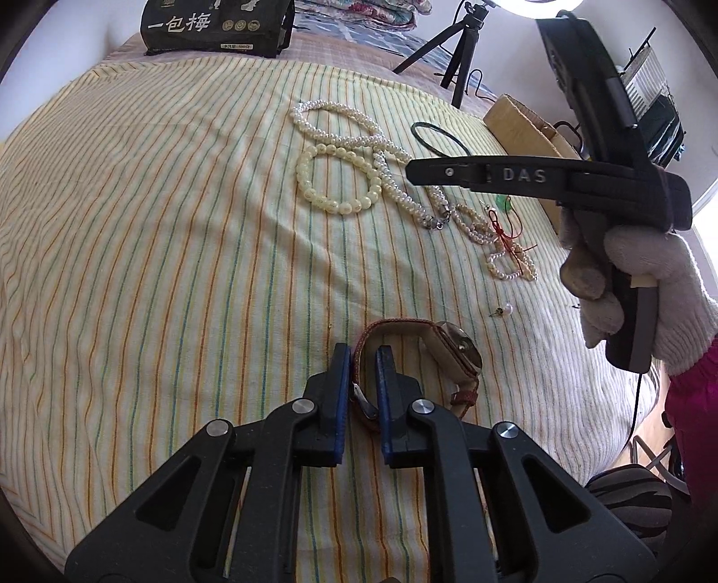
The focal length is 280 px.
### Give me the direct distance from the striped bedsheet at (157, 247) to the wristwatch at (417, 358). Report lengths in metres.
0.138

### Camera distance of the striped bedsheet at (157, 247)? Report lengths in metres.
0.107

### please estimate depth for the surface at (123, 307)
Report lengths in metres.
0.089

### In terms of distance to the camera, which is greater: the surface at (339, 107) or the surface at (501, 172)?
surface at (339, 107)

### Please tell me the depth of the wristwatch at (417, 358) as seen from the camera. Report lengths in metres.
0.127

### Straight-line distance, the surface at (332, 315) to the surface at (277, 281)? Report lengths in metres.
0.030

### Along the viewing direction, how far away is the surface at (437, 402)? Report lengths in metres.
0.118

